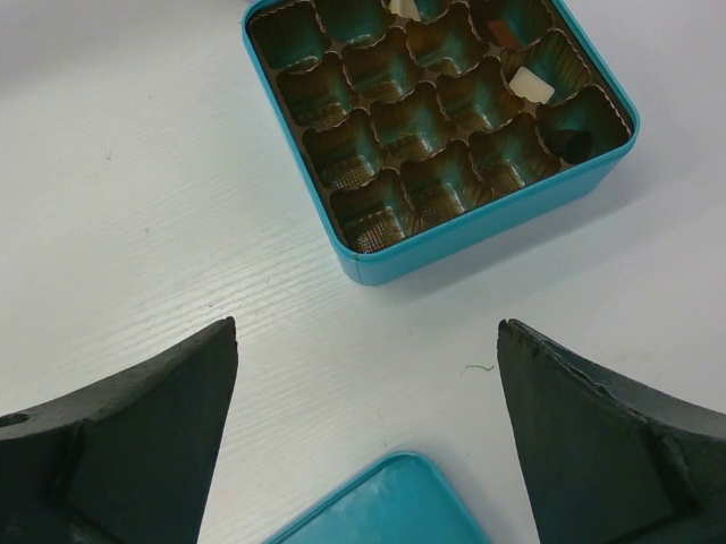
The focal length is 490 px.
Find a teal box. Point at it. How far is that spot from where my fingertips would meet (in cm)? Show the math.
Where the fingertips would meet: at (365, 328), depth ≈ 15.0 cm
Teal box: at (441, 155), depth ≈ 28.8 cm
Ahead = object depth - fingertip depth = 28.8 - 15.0 = 13.8 cm
Right of the fingertips ≈ 4.3 cm
Down from the fingertips ≈ -8.6 cm
Total distance = sqrt(ahead^2 + right^2 + down^2) = sqrt(13.8^2 + 4.3^2 + (-8.6)^2) = 16.8 cm
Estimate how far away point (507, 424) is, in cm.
28.5
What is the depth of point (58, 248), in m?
0.326
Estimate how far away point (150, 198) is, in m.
0.332
